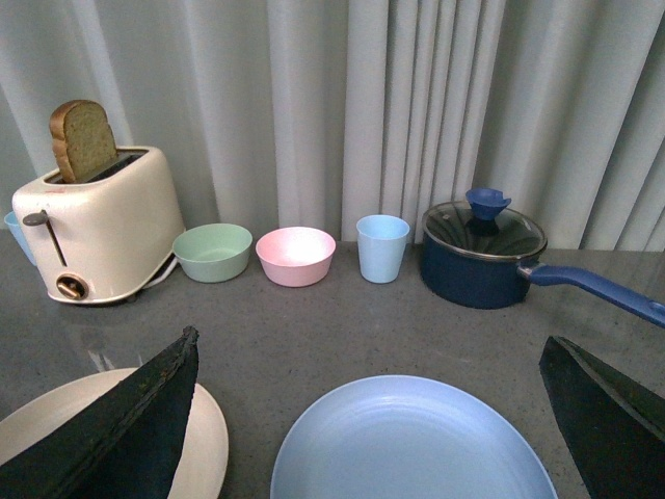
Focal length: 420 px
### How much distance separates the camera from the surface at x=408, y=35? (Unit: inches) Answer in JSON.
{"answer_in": 20.5}

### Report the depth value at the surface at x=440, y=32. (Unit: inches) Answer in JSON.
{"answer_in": 20.5}

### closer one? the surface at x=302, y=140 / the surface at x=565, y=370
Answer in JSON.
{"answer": "surface at x=565, y=370"}

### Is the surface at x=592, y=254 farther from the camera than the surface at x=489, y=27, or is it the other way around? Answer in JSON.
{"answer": "surface at x=592, y=254"}

